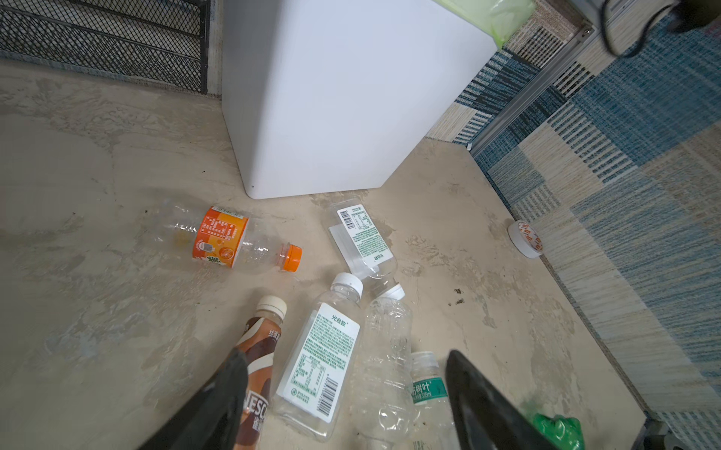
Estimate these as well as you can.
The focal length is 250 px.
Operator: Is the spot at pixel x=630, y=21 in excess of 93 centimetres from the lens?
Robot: No.
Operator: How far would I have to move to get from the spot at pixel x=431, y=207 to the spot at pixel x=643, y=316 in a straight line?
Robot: 49.8 centimetres.
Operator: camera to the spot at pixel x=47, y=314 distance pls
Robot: 21.9 centimetres.
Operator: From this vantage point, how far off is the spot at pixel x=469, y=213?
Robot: 60.9 centimetres.
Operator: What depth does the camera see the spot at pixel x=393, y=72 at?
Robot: 27.3 centimetres.
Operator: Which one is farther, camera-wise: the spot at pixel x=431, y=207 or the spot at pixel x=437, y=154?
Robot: The spot at pixel x=437, y=154.
